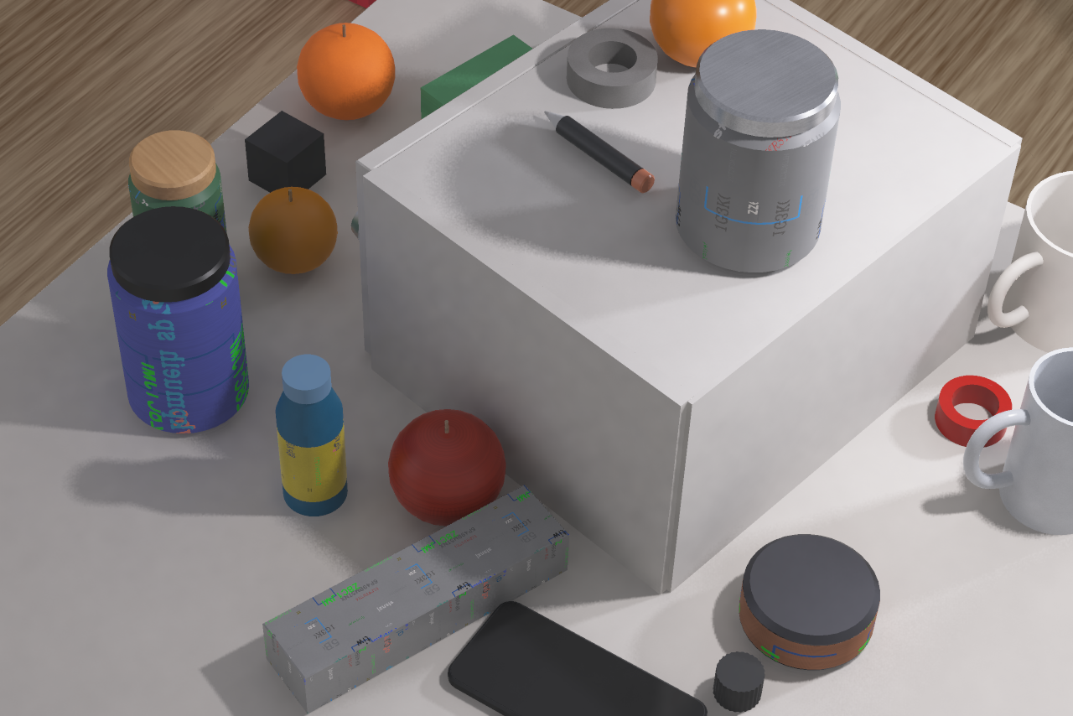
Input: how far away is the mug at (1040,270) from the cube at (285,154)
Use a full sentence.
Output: From the cube at (285,154) to the mug at (1040,270) it is 1.8 feet.
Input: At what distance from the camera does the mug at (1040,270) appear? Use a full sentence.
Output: Seen from the camera, the mug at (1040,270) lies at a depth of 5.0 feet.
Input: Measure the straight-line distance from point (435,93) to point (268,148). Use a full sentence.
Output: The distance of point (435,93) from point (268,148) is about 0.4 feet.
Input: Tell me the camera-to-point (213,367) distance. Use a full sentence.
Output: From the lens, point (213,367) is about 4.7 feet away.
